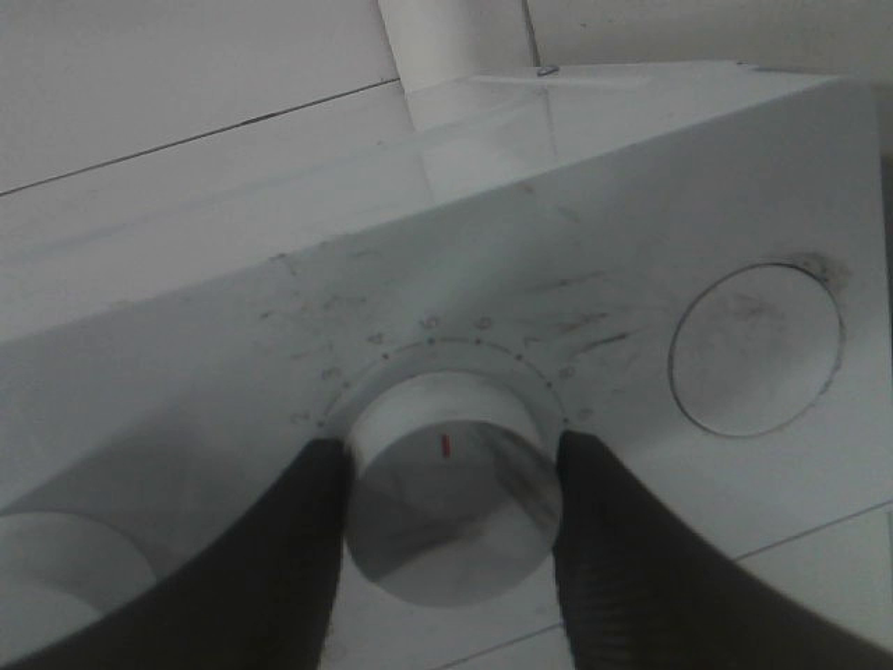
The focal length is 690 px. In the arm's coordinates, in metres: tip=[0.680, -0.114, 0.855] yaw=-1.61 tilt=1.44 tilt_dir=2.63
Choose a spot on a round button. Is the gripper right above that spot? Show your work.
Round button: at (755, 355)
Spot straight below the gripper: (447, 489)
Gap right in the image ≈ -0.007 m (measured in the arm's xy plane; from this camera angle, the point appears right of the landing spot)
Gap up in the image ≈ -0.009 m (measured in the arm's xy plane; from this camera angle, the point appears above the landing spot)
Image right, in the arm's axes = (cos(yaw), sin(yaw)) = (cos(-1.61), sin(-1.61)) = (-0.039, -0.999)
Image up, in the arm's axes = (-sin(yaw), cos(yaw)) = (0.999, -0.039)
Move = gap right · image right + gap up · image up = -0.007 · (-0.039, -0.999) + (-0.009) · (0.999, -0.039) = (-0.009, 0.007) m
Target = tip + move = (0.680, -0.114) + (-0.009, 0.007) = (0.671, -0.107) m
Distance to move = √((-0.009)² + 0.007²) = 0.011 m
Lined up (within 0.02 m)? 0.011 < 0.02, so yes
